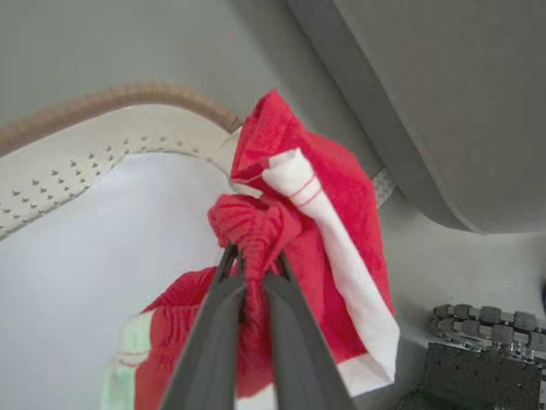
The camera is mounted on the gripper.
- Tell me the distance between the camera and point (517, 328). (in m)
- 0.310 m
- If I'm looking through this camera, how far away is the point at (26, 188)? (in m)
- 0.173 m
- Estimate how far from the lens point (60, 128) is. (in m)
- 0.151 m
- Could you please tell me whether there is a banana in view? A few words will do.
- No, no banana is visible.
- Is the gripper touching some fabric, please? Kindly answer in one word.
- Yes
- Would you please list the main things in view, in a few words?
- Red and white cloth, gripper fingers, perforated cream strip with tan edge, grey padded-looking object, black chain-like object
- Next, the distance between the point at (26, 188) and point (518, 292). (in m)
- 0.867 m
